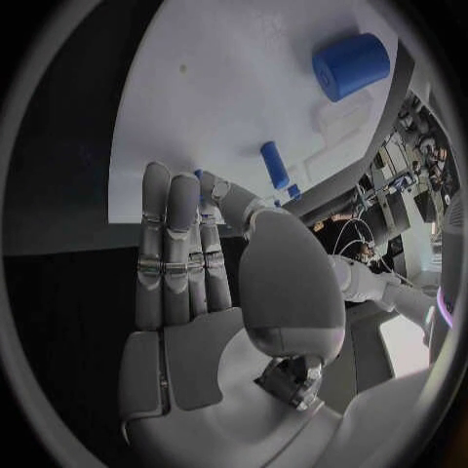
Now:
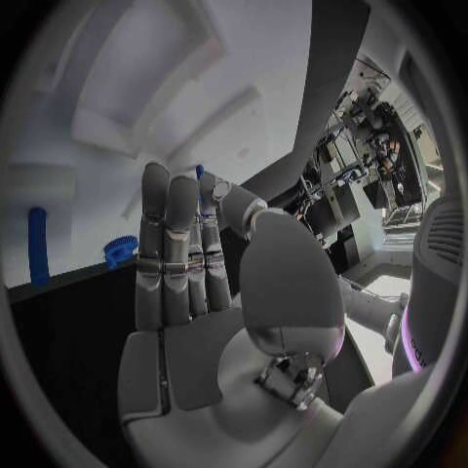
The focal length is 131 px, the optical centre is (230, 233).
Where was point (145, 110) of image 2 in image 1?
[329, 127]
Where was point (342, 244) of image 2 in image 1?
[391, 259]
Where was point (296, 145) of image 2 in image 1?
[366, 153]
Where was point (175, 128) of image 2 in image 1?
[331, 138]
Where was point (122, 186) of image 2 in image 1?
[292, 159]
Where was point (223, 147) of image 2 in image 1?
[338, 152]
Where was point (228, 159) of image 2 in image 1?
[335, 159]
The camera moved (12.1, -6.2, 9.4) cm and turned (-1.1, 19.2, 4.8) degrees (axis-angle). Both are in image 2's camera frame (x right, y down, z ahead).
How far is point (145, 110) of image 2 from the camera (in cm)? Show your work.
In image 1: (329, 127)
Lens distortion: too large to triangulate
Depth by eye ~ 5.4 cm
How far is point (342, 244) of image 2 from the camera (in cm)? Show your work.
In image 1: (391, 259)
Lens distortion: too large to triangulate
Depth by eye ~ 247.4 cm
